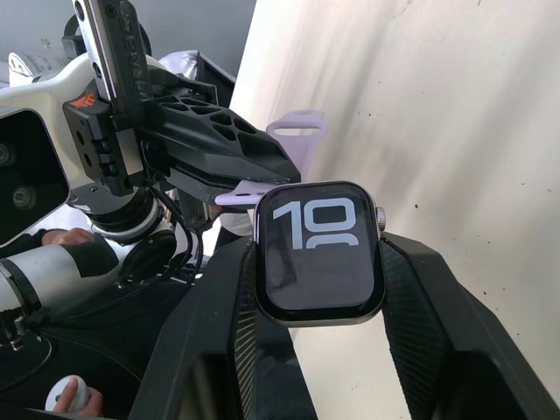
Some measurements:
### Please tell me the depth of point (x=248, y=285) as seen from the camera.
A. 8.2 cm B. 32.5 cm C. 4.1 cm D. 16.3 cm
A

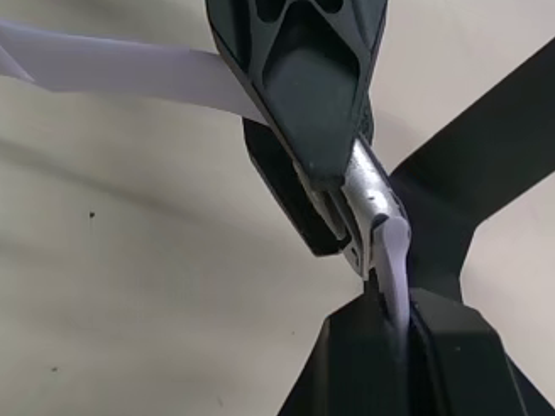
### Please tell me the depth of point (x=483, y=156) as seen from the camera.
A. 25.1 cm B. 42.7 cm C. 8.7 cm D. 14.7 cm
A

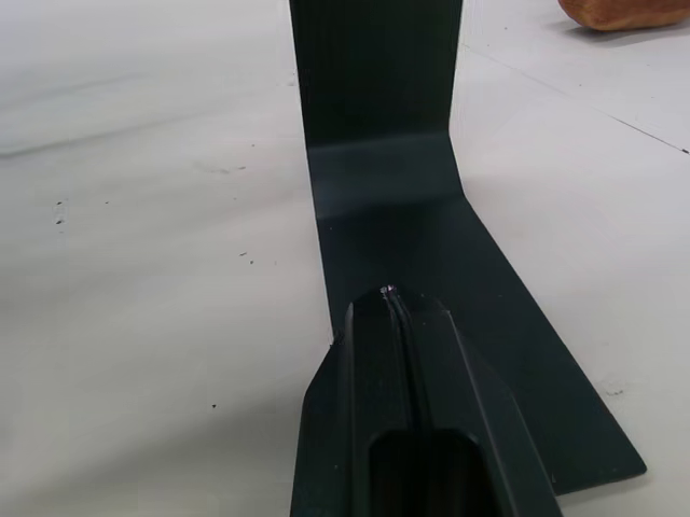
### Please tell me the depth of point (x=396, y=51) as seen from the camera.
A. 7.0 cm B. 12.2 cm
B

